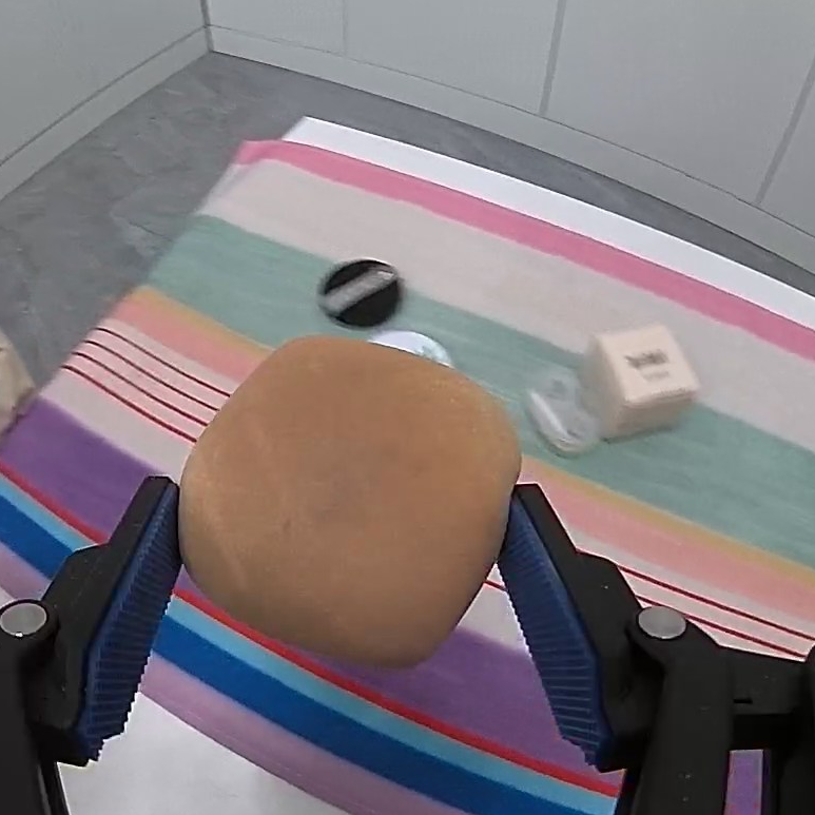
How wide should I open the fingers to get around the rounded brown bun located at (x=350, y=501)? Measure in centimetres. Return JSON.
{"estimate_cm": 5.7}
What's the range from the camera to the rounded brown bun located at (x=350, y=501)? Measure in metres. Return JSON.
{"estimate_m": 0.105}
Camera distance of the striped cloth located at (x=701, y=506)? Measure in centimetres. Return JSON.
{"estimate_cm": 33.3}
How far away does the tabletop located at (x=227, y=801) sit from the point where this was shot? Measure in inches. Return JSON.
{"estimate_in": 9.8}
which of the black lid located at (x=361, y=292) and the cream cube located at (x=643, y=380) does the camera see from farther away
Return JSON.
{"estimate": "black lid"}
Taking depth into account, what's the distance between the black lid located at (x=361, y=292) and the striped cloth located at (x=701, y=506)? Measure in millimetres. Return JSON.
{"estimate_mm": 257}
